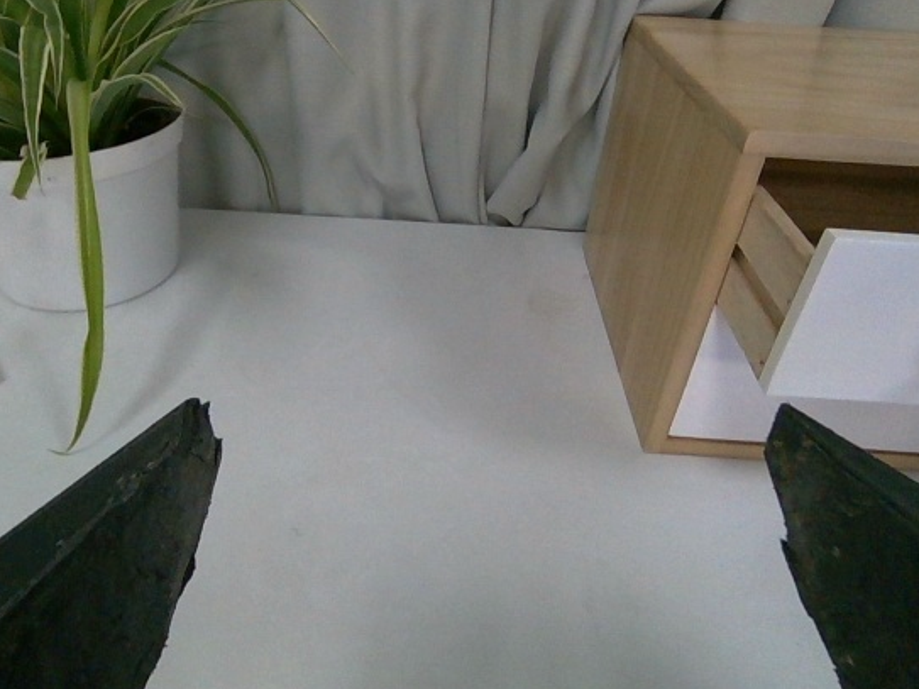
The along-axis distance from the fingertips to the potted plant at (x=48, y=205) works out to 33.4 cm.
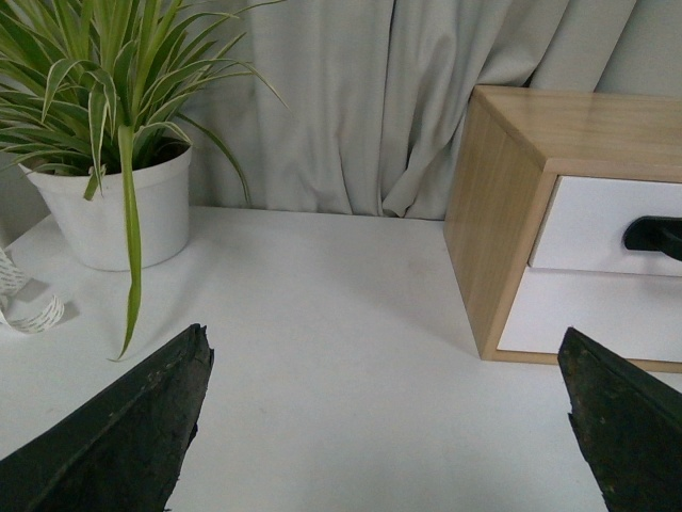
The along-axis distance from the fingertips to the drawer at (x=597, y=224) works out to 21.8 cm.
